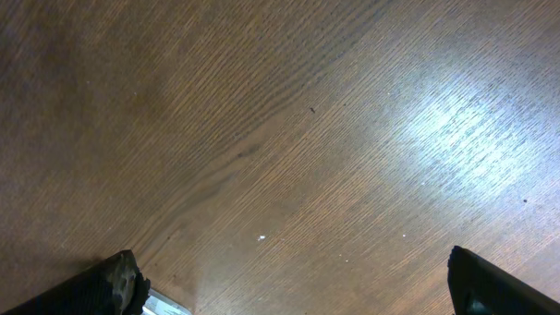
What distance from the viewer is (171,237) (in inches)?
10.55

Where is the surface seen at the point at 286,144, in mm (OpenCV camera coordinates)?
(6, -11, 245)

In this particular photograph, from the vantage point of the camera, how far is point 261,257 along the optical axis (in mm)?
281

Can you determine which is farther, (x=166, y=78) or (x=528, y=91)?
(x=528, y=91)

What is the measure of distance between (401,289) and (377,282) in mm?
29

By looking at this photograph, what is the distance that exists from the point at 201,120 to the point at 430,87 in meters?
0.182

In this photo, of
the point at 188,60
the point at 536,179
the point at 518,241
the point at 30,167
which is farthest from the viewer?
the point at 518,241

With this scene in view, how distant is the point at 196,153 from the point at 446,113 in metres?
0.207

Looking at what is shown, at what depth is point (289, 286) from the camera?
0.295 metres

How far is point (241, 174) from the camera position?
25.1cm

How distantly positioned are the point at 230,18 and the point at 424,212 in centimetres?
23.3

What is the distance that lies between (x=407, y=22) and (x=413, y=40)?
0.013 m

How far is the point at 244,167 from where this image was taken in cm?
24.9

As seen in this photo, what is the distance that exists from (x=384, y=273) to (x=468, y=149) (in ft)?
0.467

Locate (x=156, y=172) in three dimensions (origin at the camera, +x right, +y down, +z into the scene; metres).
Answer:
(-0.101, 0.012, 0.246)

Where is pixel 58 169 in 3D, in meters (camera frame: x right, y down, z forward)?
(-0.178, 0.010, 0.240)

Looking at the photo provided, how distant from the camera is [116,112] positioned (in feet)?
0.747

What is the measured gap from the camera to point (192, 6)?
207 millimetres

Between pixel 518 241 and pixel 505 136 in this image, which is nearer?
pixel 505 136

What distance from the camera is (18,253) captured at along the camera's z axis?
264 millimetres

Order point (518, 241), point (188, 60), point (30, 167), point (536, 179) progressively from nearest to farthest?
point (188, 60), point (30, 167), point (536, 179), point (518, 241)

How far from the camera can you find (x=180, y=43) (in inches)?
8.43

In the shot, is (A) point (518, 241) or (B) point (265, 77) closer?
(B) point (265, 77)
